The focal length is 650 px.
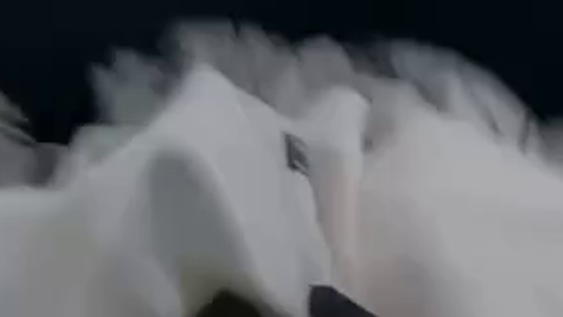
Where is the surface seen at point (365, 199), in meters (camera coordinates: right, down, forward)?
(0.016, 0.008, 0.133)

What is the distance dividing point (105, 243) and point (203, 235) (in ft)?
0.062

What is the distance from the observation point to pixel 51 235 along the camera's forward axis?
0.360ft

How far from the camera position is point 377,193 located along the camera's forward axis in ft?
0.441

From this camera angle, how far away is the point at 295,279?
0.331 feet

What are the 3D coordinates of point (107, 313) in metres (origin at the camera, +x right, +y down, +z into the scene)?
(-0.028, 0.025, 0.101)

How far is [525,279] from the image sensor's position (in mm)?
136

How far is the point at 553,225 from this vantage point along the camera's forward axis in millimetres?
146

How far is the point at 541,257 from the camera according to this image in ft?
0.462

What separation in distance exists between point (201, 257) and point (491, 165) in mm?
79

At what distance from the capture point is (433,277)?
12.8cm

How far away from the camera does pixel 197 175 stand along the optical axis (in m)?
0.098

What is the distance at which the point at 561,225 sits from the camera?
14.7 cm

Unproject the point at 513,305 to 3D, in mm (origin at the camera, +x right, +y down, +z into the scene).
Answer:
(45, 29, 132)
